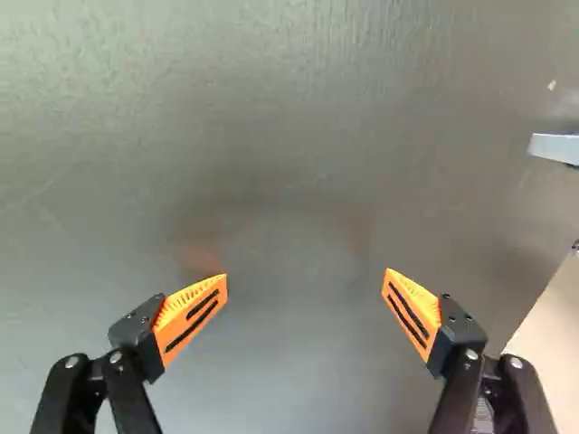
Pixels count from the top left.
(1) Find the depth of the spot at 489,392. (Unit: cm) Answer in a sentence.
Solution: The spot at 489,392 is at a depth of 10.1 cm.
(2) How far from the camera would you say the spot at 532,394 is? (Unit: cm) Answer in a sentence.
Solution: Relative to the camera, the spot at 532,394 sits at a depth of 8.3 cm.
(3) The spot at 437,419 is how far from the camera? (Unit: cm) Answer in a sentence.
Solution: The spot at 437,419 appears at a camera distance of 7.6 cm.
(4) What's the camera's distance to the spot at 155,370? (Unit: cm) Answer in a sentence.
Solution: The camera is separated from the spot at 155,370 by 10.8 cm.
(5) Could you work out the distance between the spot at 118,368 and the spot at 489,392? (Unit: cm) Answer in a sentence.
Solution: The straight-line distance between the spot at 118,368 and the spot at 489,392 is 17.0 cm.
